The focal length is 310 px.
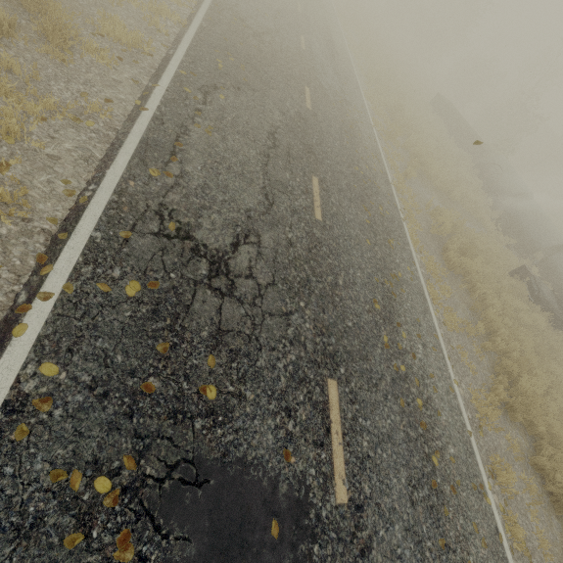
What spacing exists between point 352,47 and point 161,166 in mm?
20954

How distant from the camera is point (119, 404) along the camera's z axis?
2.99 meters

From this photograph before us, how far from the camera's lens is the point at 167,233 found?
14.4 feet

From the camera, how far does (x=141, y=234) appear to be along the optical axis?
4162mm

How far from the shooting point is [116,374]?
123 inches

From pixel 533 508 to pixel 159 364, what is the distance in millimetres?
7916

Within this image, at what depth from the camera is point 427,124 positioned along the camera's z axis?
1928cm

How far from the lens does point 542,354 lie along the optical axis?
420 inches

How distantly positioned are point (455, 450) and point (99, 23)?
1055cm

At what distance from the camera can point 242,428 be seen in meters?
3.47

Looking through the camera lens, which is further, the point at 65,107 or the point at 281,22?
the point at 281,22

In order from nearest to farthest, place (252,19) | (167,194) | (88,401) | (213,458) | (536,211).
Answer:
(88,401)
(213,458)
(167,194)
(252,19)
(536,211)

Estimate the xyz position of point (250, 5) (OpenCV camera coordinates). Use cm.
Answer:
(-116, -1014, 1192)

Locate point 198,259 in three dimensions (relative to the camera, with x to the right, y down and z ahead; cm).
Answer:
(-117, -29, 441)

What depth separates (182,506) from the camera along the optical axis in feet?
9.21

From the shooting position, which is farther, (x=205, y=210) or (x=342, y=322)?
(x=342, y=322)

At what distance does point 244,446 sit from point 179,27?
9.78 m

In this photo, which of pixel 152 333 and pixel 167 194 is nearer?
pixel 152 333

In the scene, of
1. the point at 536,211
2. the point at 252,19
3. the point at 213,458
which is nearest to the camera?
the point at 213,458

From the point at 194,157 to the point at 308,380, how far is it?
4.22 m

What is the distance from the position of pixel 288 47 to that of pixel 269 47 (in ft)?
5.03

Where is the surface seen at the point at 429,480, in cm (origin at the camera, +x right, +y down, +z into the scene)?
(224, 303, 464)

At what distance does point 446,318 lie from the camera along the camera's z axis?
8250 mm
